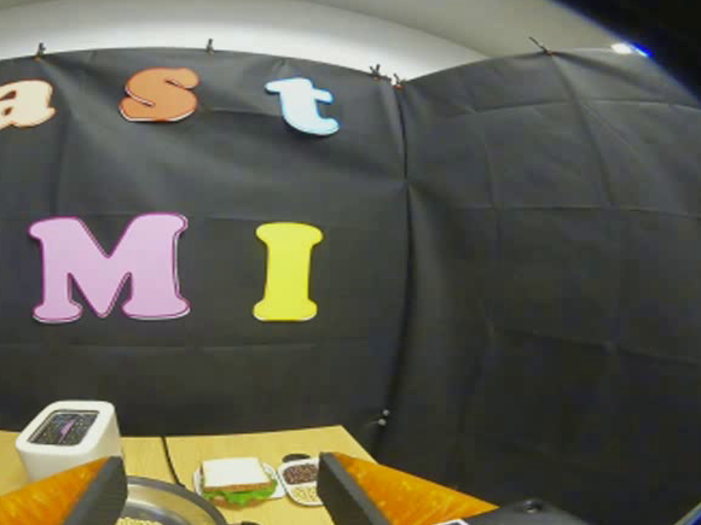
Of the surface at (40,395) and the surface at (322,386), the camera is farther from the surface at (322,386).
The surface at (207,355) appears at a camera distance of 74.8 cm.
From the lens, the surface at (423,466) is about 86.6 cm away.
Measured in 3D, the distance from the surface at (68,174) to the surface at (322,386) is 85.5 cm.
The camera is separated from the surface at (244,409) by 78.6 cm.
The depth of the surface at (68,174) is 61.4 cm.
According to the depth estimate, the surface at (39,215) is 58.0 cm from the camera.
